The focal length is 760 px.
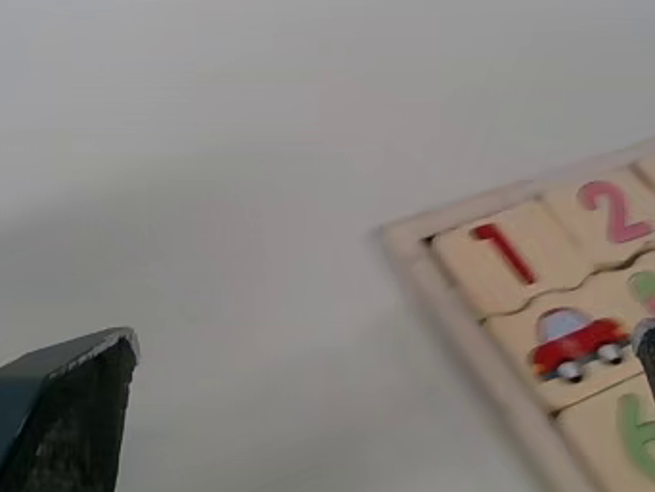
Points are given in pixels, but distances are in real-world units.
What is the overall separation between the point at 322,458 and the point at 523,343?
5.5 centimetres

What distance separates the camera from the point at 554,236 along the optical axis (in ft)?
0.655

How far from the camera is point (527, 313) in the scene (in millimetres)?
184

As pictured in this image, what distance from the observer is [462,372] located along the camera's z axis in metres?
0.177

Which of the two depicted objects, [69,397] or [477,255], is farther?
[477,255]

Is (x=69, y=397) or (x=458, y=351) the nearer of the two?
(x=69, y=397)

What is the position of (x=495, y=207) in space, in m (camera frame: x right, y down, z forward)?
(0.046, -0.010, 0.208)

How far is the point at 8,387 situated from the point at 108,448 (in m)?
0.023

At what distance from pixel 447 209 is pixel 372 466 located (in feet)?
0.253

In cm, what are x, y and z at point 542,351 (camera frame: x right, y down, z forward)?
(5.1, 2.5, 17.7)

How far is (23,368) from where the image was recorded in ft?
0.257

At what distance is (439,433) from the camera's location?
167 millimetres

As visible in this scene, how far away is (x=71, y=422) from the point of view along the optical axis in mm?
79

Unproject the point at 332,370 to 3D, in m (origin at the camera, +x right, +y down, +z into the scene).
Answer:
(0.001, 0.029, 0.174)

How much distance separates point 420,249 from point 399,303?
0.057ft

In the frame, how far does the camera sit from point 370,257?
0.642 ft

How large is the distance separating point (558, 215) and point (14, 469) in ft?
0.553

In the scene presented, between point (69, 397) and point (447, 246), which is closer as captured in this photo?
point (69, 397)

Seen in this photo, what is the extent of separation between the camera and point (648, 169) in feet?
0.721

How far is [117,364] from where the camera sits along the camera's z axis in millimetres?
97
